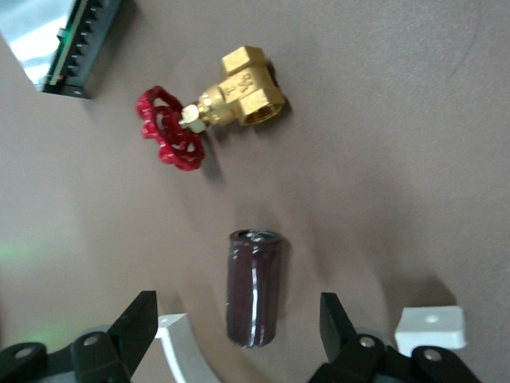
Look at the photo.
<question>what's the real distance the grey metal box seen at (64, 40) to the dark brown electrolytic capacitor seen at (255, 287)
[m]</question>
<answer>0.206</answer>
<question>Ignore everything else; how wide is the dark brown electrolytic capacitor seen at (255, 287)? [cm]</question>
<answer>3.0</answer>
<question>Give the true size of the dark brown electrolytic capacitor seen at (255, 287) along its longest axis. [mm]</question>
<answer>65</answer>
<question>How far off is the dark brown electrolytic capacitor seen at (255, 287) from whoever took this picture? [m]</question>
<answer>0.168</answer>
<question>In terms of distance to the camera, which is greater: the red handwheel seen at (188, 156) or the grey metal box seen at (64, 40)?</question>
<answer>grey metal box</answer>
